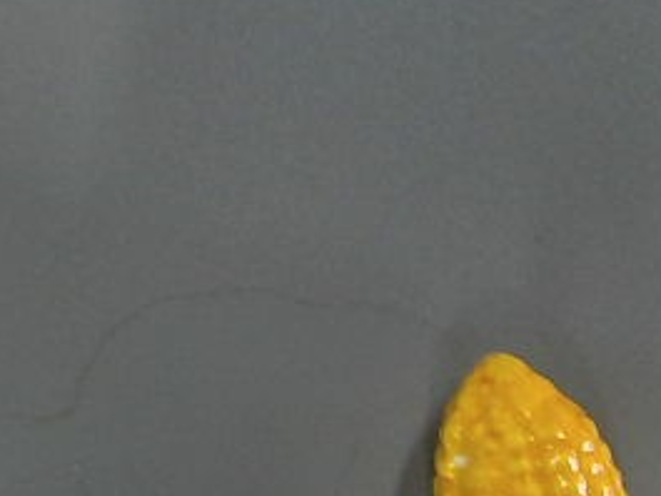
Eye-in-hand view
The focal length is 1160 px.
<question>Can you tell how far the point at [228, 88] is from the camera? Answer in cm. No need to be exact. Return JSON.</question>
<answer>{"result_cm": 25}</answer>
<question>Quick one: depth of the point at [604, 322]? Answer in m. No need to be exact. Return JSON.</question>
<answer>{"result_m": 0.25}</answer>
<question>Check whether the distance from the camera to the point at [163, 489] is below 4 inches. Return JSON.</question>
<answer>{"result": false}</answer>
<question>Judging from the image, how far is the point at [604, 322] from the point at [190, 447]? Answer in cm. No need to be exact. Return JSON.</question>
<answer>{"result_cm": 9}</answer>
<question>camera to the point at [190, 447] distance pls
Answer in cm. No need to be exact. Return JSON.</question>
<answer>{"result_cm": 25}</answer>
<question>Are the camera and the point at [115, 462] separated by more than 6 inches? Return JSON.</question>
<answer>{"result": true}</answer>
